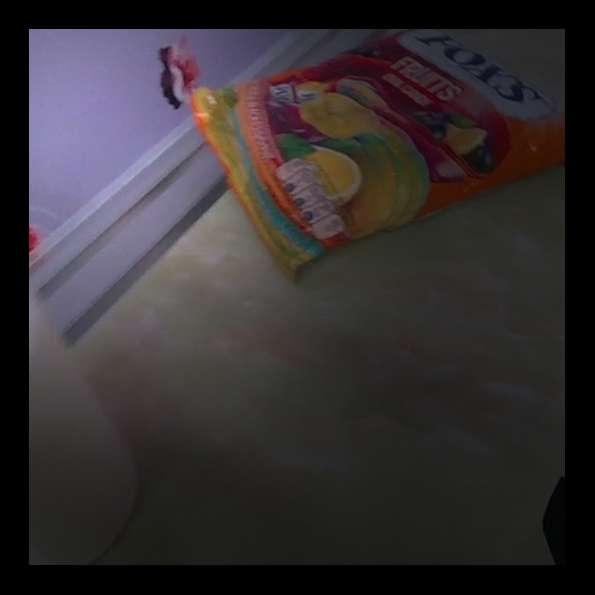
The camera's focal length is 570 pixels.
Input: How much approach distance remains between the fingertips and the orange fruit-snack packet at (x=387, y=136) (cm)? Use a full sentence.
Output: Only counting the approach direction, the orange fruit-snack packet at (x=387, y=136) is forward of the fingertip plane by 16.9cm.
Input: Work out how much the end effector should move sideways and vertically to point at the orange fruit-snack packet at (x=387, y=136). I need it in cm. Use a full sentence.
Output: Getting the TCP in line with the orange fruit-snack packet at (x=387, y=136) takes 4.4cm right and 1.5cm up.
